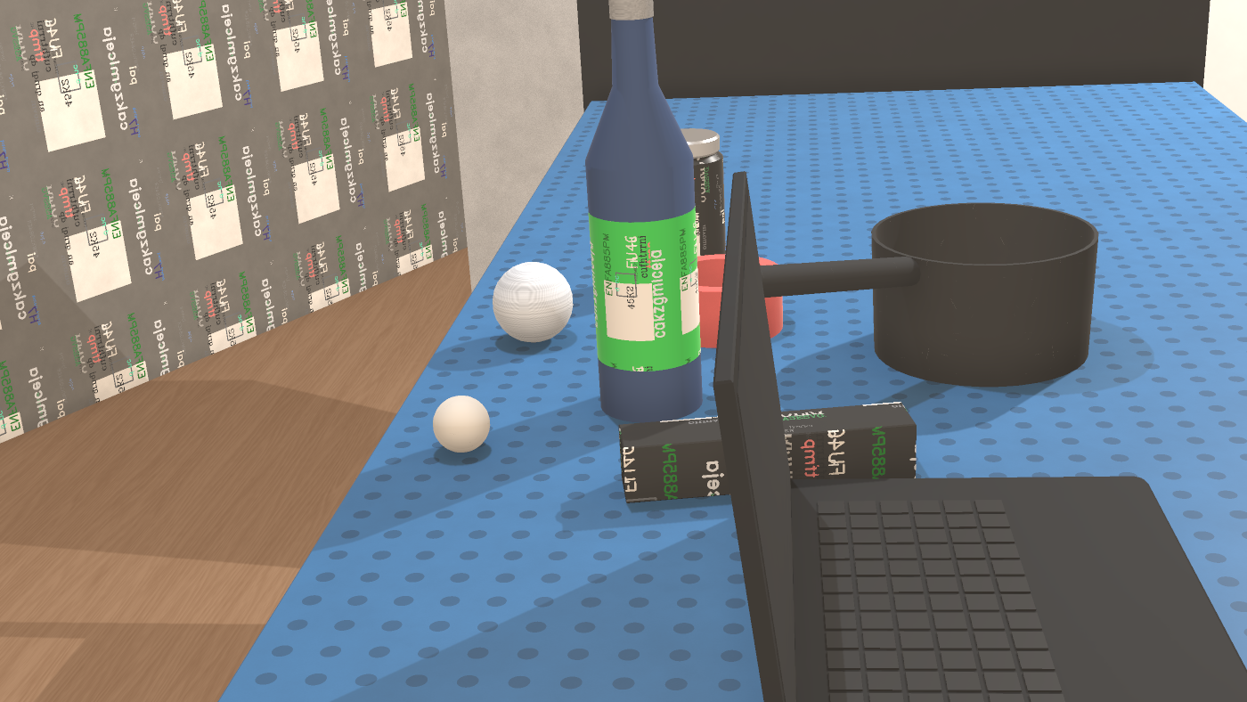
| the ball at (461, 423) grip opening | 1.5 in |
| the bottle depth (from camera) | 41.2 in |
